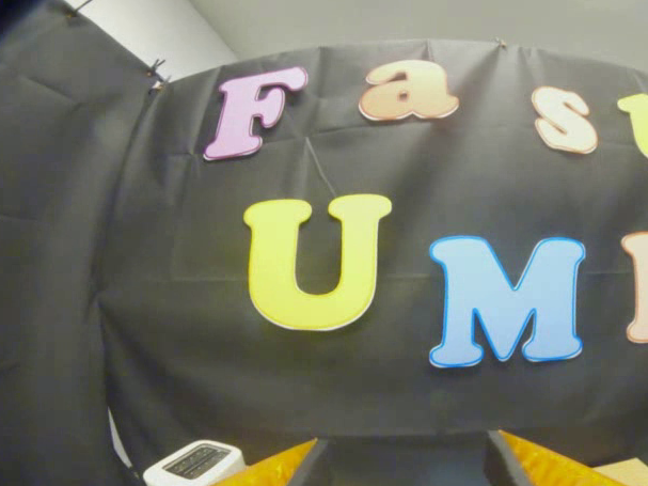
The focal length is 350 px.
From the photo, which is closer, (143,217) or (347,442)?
(347,442)

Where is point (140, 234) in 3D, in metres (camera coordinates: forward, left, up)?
(0.922, 0.554, 0.048)

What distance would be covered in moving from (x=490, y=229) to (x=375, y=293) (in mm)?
309

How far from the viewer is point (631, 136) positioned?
62.8 cm

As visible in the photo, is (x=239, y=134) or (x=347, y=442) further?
(x=239, y=134)

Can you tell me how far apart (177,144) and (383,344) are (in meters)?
0.906

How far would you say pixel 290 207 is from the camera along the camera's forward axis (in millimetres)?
831

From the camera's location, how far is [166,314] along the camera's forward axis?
84.3 cm

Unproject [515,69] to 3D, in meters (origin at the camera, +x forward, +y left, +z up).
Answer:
(0.758, -0.500, 0.598)

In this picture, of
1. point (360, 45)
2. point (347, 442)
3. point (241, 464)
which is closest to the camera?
point (241, 464)

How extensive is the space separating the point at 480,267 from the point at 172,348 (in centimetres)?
81.1

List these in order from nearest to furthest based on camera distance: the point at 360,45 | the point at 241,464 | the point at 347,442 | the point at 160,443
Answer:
1. the point at 241,464
2. the point at 347,442
3. the point at 160,443
4. the point at 360,45

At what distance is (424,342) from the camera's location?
2.244 feet

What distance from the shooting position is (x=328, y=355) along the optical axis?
726 millimetres

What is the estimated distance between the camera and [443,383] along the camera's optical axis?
65.1cm

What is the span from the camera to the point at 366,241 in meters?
0.753

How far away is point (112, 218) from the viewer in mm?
947

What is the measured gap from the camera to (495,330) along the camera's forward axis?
0.649 meters

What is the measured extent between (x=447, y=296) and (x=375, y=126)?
51.1cm

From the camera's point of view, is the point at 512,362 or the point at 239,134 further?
the point at 239,134

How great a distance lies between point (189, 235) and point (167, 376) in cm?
43.6

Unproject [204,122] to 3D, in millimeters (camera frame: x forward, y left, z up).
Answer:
(983, 393, 437)

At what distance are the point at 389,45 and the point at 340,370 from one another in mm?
1046
